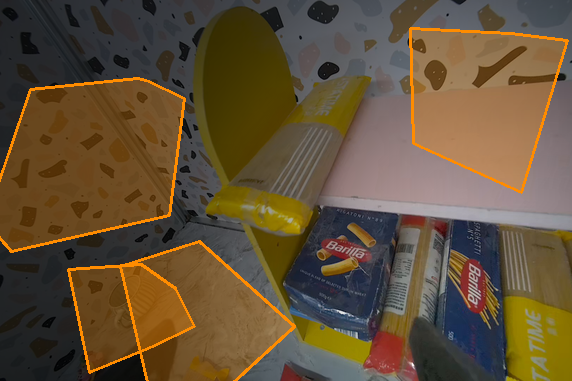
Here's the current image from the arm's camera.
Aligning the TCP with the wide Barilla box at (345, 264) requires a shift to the right.
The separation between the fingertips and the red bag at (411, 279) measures 337 mm.
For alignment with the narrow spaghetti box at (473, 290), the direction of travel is right.
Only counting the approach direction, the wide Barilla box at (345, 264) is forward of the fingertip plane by 232 mm.
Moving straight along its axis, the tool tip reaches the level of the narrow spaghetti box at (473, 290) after 176 mm.
